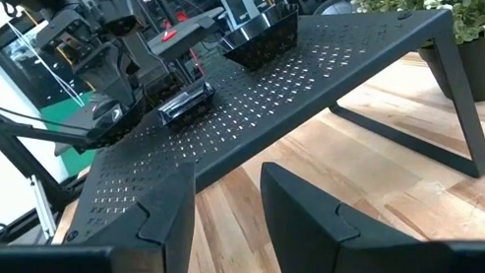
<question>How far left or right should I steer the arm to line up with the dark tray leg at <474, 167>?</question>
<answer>Right by 221 millimeters.</answer>
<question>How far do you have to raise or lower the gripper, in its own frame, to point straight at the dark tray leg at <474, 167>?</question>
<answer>Down by 76 millimeters.</answer>
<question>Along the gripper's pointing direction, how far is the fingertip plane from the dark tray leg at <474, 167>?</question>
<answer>143 millimeters.</answer>
